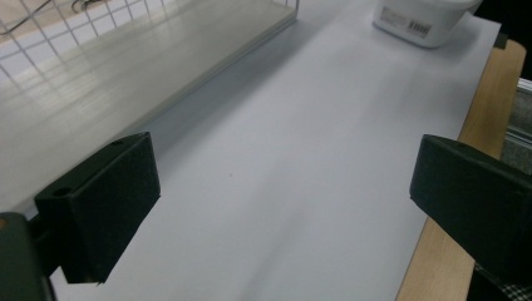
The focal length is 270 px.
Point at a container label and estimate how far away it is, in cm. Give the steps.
Pixel: (418, 28)
Endpoints: (382, 13), (428, 32)
Span in pixels = √((428 - 382)² + (32 - 13)²) = 50 px
Real span ≈ 6.6 cm
Distance from the camera = focal length × real span / span in pixels = 270 × 6.6 / 50 = 35.6 cm
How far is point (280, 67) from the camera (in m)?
0.327
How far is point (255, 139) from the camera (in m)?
0.258
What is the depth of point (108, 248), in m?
0.067
